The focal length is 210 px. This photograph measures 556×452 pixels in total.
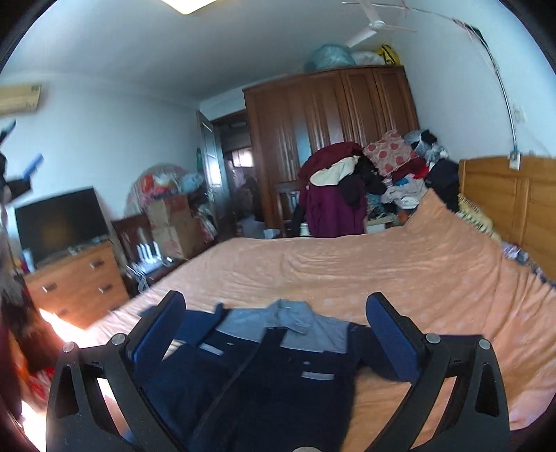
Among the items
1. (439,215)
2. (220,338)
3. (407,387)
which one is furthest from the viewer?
(439,215)

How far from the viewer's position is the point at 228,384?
47.9cm

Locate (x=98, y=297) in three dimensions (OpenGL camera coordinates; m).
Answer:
(-1.296, -0.472, -1.107)

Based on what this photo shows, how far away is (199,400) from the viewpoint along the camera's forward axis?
0.41 meters

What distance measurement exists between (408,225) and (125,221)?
2.44 m

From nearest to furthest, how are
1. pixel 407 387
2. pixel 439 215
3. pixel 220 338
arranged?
pixel 407 387
pixel 220 338
pixel 439 215

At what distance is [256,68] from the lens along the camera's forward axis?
220.7 centimetres

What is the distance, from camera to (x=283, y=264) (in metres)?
1.27

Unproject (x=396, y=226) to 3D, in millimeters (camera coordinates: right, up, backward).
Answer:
(951, 55, -1503)

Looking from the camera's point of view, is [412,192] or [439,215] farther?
[412,192]

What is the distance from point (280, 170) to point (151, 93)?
2.04 meters

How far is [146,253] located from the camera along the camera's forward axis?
5.948 feet

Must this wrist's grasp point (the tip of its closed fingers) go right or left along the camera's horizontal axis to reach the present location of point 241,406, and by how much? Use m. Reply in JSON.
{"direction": "left", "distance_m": 0.087}

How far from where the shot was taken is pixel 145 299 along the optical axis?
98.1 centimetres

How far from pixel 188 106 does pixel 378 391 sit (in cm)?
368.5

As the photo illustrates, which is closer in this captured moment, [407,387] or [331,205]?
[407,387]

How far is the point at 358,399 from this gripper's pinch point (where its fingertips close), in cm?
50.3

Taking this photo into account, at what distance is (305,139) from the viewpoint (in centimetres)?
208.3

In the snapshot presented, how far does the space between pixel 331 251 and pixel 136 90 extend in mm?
2837

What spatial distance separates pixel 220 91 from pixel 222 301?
3072 millimetres

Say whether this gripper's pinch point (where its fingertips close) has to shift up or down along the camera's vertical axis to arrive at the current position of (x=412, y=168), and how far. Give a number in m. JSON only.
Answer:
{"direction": "up", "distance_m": 0.569}

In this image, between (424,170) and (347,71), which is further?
(347,71)

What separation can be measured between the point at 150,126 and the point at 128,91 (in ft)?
1.93

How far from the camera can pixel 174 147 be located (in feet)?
8.03

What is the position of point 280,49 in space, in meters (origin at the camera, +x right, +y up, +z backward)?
(0.053, 2.161, -1.826)

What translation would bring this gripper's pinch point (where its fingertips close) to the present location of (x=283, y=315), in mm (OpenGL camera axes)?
(26, -284, -666)

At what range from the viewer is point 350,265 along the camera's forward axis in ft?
3.69
